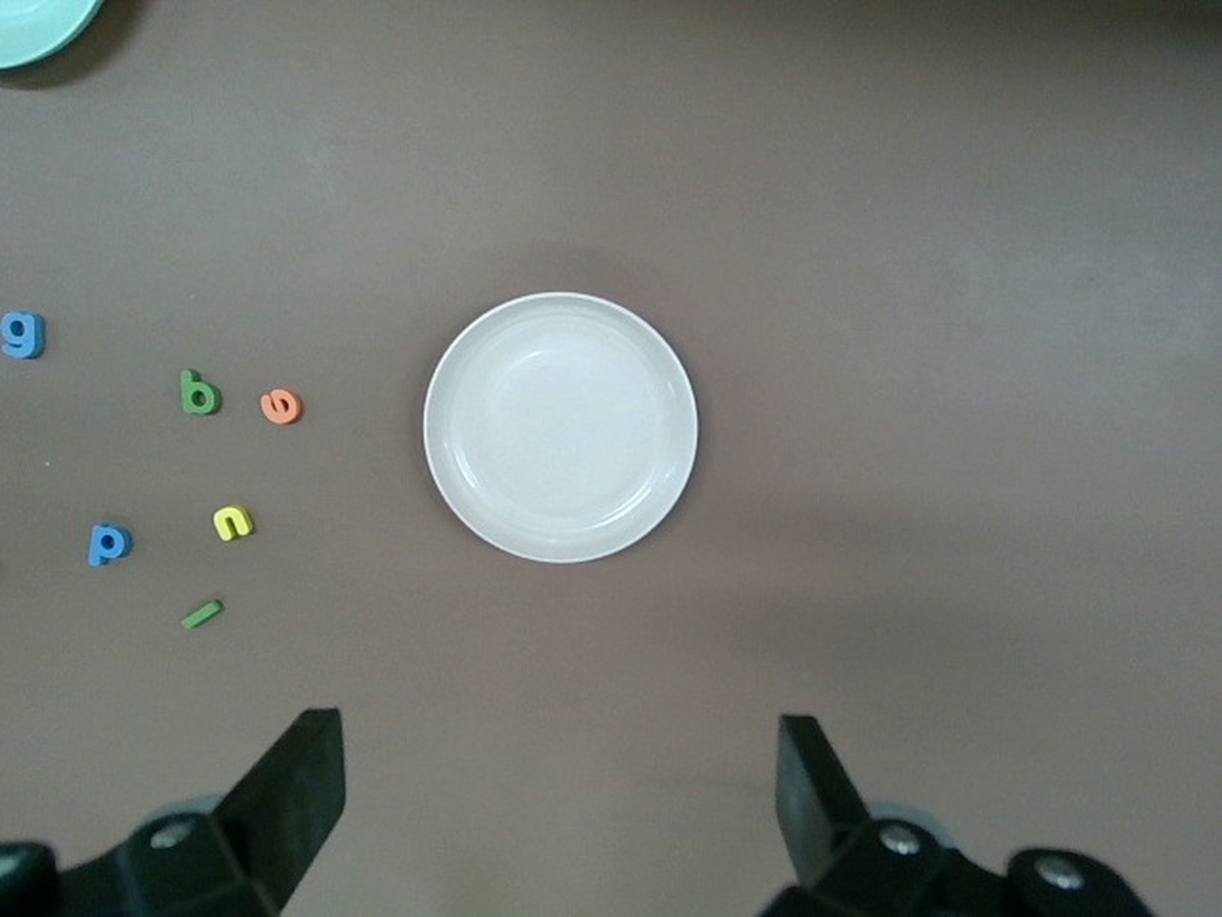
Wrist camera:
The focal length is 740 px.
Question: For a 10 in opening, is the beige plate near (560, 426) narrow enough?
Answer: yes

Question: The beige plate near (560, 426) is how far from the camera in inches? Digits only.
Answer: 21.9

